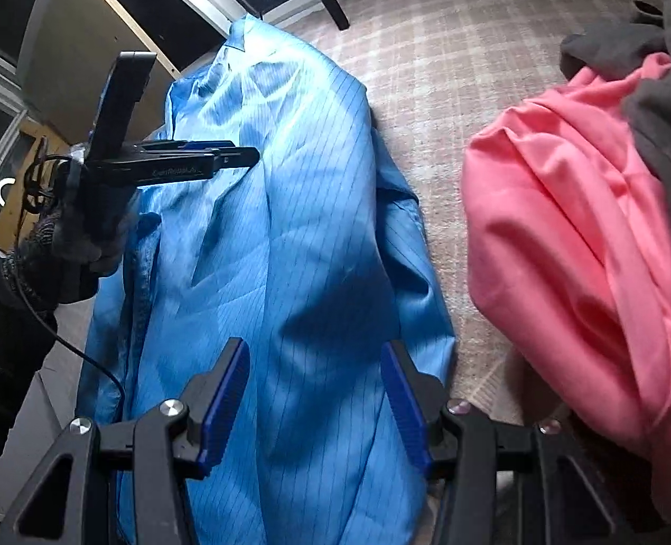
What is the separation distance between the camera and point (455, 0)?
224 millimetres

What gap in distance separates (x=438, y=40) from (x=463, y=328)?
0.235m

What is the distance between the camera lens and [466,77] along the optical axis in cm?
18.6

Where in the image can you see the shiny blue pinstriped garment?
(291, 246)

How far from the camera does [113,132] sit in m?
0.167

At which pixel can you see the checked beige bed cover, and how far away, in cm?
[450,45], 20.6 cm

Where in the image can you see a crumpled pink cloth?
[571, 246]

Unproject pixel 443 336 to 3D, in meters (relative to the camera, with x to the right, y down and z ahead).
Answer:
(0.048, 0.029, 0.139)

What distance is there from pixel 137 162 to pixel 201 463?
0.190 metres

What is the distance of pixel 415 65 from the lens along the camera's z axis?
21.7cm

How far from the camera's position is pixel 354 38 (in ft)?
0.916

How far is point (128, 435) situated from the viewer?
62 millimetres

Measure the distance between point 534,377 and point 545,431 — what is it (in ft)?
0.193

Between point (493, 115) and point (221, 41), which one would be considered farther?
point (221, 41)

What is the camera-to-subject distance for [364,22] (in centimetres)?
28.6

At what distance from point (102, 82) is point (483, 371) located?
727 millimetres

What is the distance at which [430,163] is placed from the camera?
180 millimetres

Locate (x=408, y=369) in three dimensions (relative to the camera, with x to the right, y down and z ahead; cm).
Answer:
(2.3, 3.0, 9.7)

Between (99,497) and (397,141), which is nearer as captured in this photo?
(99,497)

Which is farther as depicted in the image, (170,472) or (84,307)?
(84,307)
